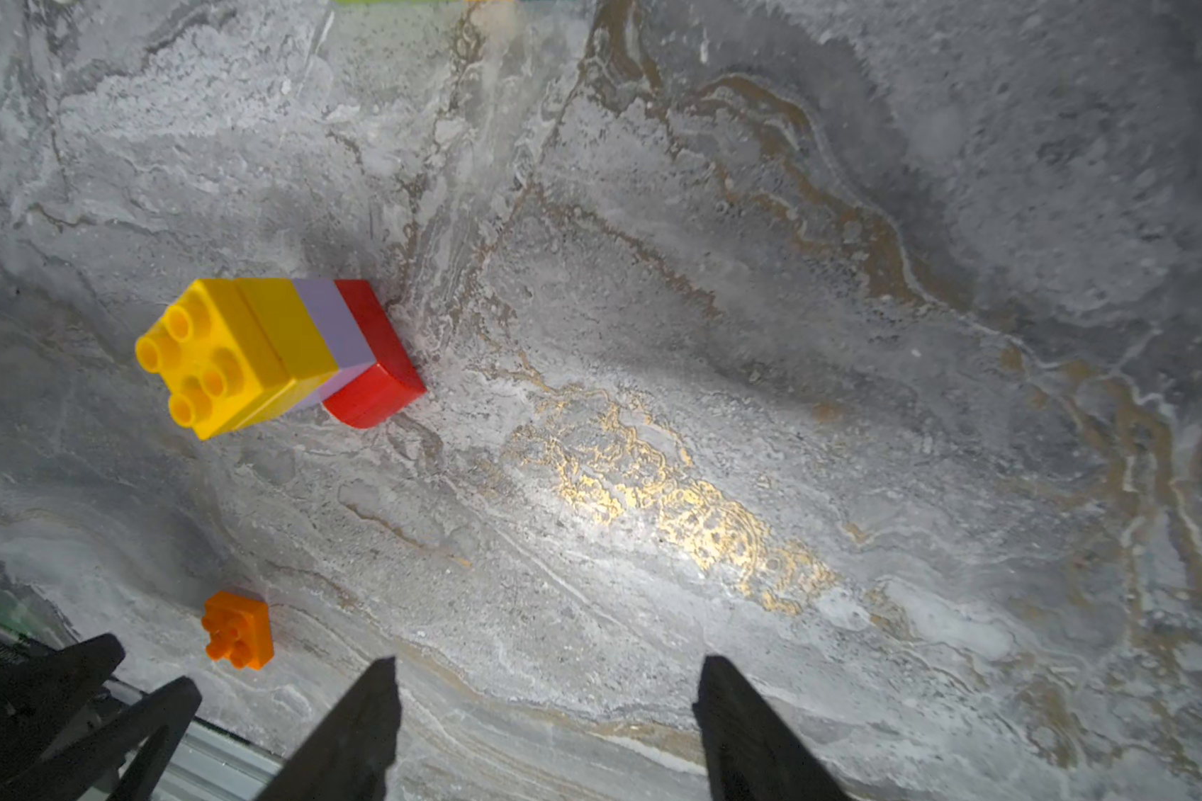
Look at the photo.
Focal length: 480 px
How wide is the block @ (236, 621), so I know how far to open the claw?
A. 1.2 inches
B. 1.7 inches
A
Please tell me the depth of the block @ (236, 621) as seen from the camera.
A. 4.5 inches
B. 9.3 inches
B
